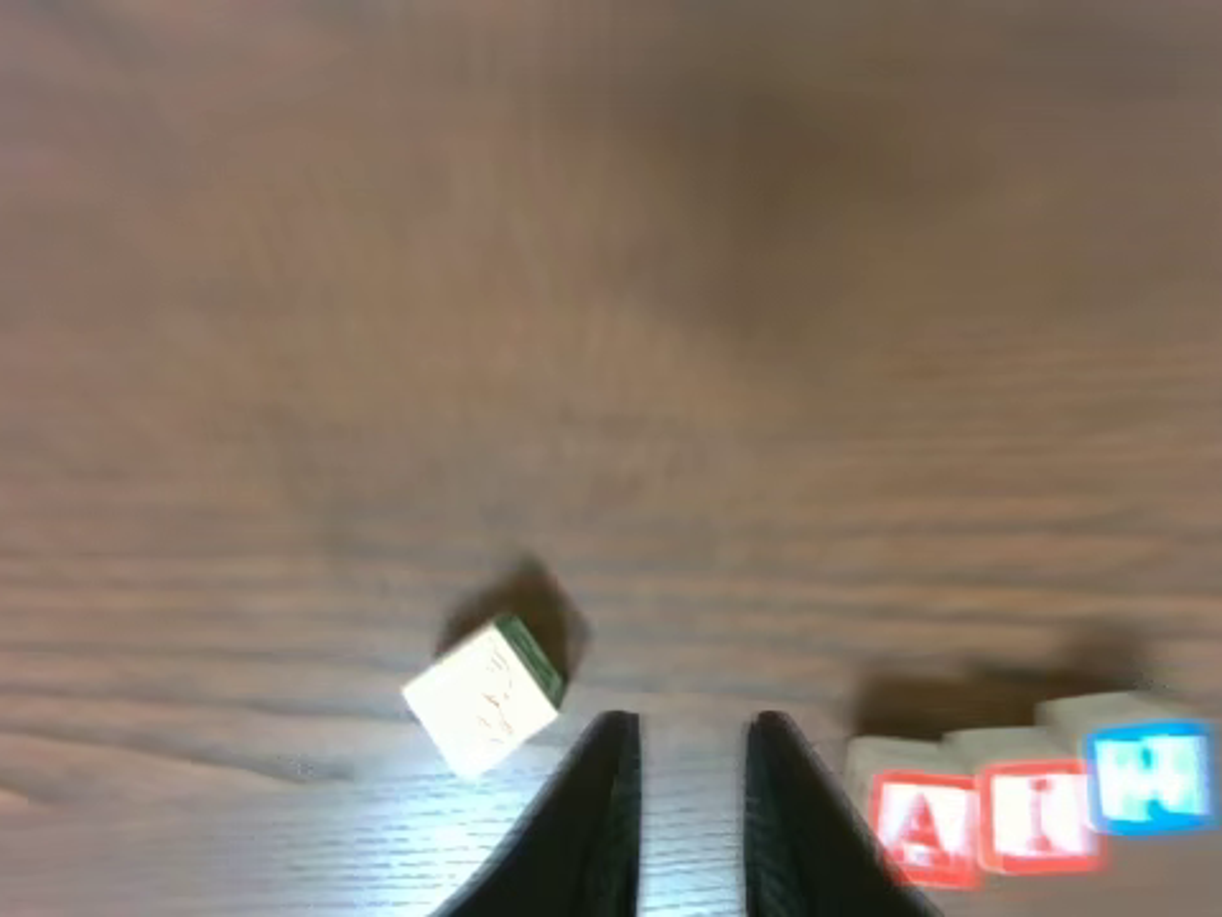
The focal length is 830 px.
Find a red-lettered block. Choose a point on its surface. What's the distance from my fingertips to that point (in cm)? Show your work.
Where the fingertips would meet: at (677, 753), depth ≈ 9.5 cm
Red-lettered block: at (1039, 839), depth ≈ 22.6 cm
Ahead = object depth − fingertip depth = 22.6 − 9.5 = 13.1 cm
Right of the fingertips ≈ 9.9 cm
Down from the fingertips ≈ 7.1 cm
Straight-line distance = √(ahead² + right² + down²) = √(13.1² + 9.9² + 7.1²) = 17.9 cm
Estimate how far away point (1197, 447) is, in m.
0.26
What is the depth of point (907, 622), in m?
0.26
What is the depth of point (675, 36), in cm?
25.7
